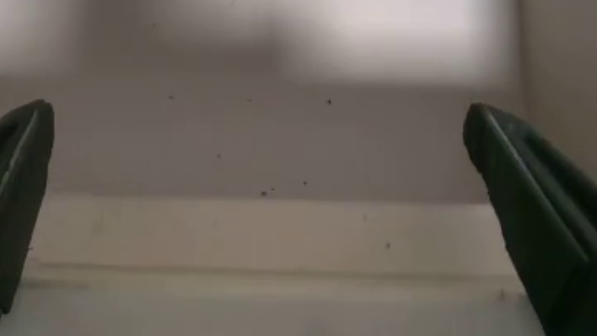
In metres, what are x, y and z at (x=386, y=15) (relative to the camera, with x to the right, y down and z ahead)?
(0.047, -0.083, 0.298)

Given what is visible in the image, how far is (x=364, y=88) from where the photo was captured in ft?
0.955

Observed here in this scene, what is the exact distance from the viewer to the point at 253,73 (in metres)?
0.284

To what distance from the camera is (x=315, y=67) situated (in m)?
0.289

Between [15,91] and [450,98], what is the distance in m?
0.228

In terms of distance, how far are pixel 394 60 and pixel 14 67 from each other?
20.2 centimetres

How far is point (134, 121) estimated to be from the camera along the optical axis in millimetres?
266

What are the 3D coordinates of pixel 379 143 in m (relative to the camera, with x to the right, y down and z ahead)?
(0.041, -0.013, 0.287)

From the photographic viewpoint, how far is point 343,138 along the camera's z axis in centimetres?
28.6

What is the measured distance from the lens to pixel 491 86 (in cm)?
30.1

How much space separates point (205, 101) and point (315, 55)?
0.209 feet

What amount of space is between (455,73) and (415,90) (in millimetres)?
24

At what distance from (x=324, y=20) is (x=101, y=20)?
0.396ft

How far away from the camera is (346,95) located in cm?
28.9

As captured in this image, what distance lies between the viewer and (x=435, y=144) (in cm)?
28.8

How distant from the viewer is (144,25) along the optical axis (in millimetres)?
277

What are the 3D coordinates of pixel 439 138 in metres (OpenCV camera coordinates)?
(0.071, -0.016, 0.290)
